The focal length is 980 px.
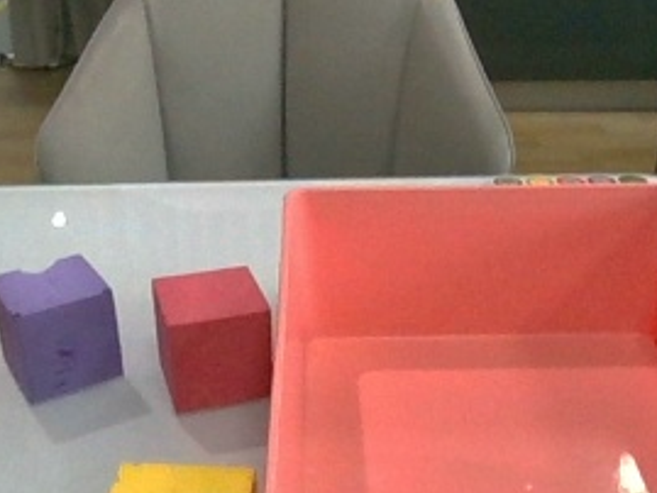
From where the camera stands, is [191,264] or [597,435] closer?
[597,435]

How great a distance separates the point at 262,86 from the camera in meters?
1.096

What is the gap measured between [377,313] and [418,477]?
14.3 cm

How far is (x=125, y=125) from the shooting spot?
1.038 meters

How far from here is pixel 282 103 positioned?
3.620 feet

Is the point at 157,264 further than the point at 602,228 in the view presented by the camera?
Yes

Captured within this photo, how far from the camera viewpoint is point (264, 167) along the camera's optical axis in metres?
1.117

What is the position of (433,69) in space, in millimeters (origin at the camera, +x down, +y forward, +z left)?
(-181, 1026, -108)

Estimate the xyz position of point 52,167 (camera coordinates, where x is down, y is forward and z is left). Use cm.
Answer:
(-7.7, 95.6, 27.1)

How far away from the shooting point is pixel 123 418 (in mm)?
559

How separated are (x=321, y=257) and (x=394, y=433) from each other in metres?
0.127

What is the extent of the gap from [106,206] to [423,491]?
447mm

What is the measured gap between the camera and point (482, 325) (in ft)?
2.077

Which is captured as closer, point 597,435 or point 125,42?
point 597,435

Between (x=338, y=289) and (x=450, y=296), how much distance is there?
0.236ft

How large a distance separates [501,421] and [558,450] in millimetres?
37

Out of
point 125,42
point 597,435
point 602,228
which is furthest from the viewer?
point 125,42

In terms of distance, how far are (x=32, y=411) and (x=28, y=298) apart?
6.8 centimetres

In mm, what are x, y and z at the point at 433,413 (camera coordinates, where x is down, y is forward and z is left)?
(97, 559, -60)

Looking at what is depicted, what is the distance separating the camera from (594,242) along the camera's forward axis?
1.998 feet

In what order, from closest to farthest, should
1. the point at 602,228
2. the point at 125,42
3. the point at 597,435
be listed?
the point at 597,435 → the point at 602,228 → the point at 125,42

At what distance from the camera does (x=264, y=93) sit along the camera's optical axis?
1.098 metres

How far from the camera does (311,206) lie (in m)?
0.597
